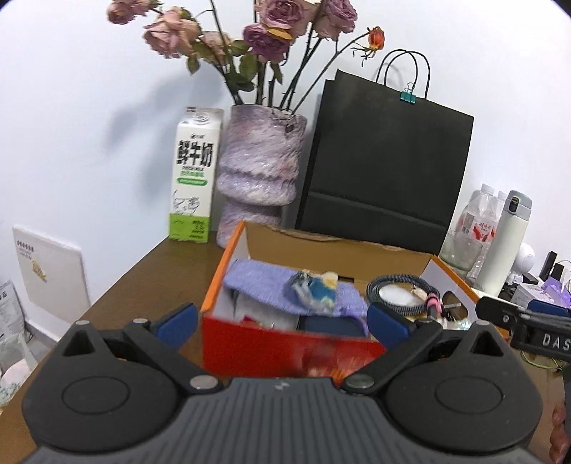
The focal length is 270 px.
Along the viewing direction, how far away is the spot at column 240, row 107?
35.9 cm

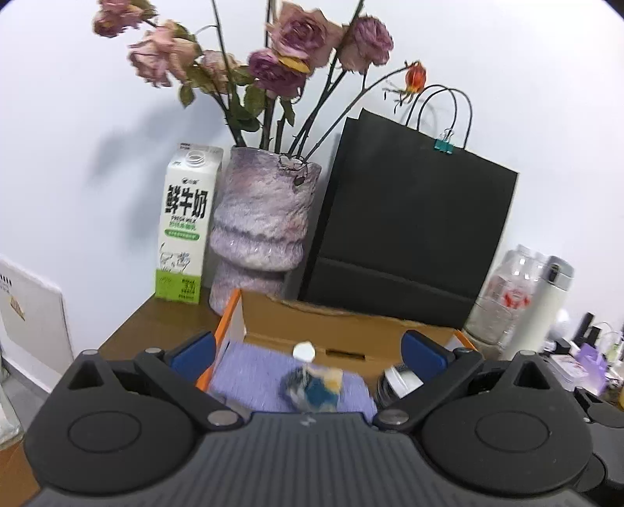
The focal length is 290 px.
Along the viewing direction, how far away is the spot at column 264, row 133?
32.0 cm

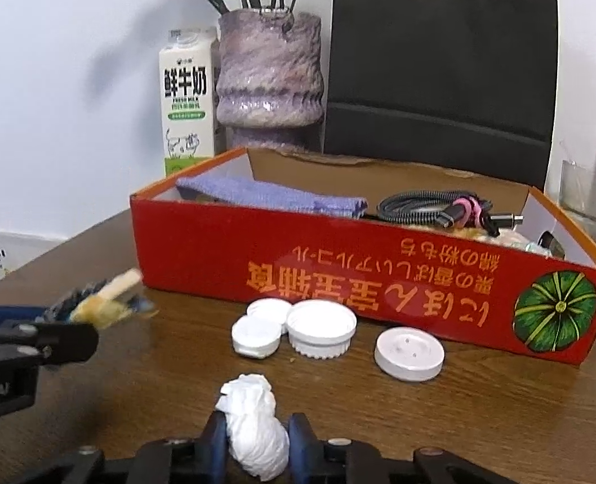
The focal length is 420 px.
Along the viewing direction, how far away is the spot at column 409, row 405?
19.7 cm

